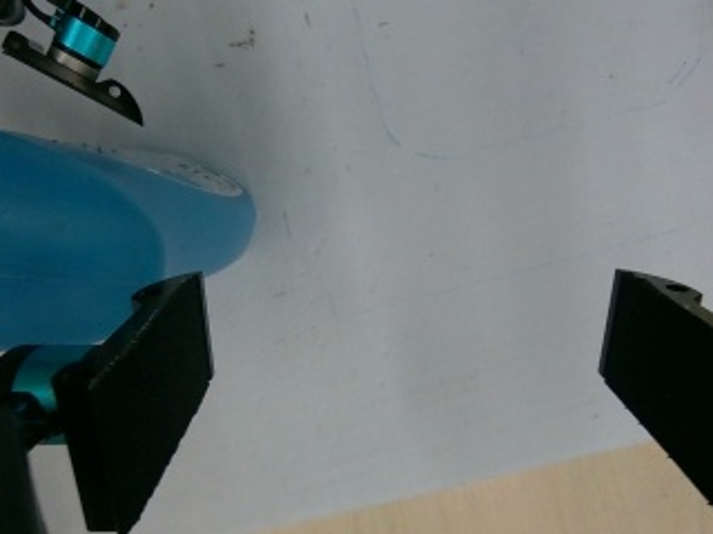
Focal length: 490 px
Prompt: The bottle at pixel (x=50, y=256): more than 5.2 cm from the lens or not?
Response: Yep.

Prompt: Depth estimate for point (x=571, y=185), please. In cm, please.
Response: 26.9 cm.

Prompt: What's the distance to point (x=141, y=221) from the camera position in cm?
Response: 12.7 cm.

Prompt: Tell me the distance from the camera to point (x=248, y=43). In cm, please.
Response: 25.1 cm.

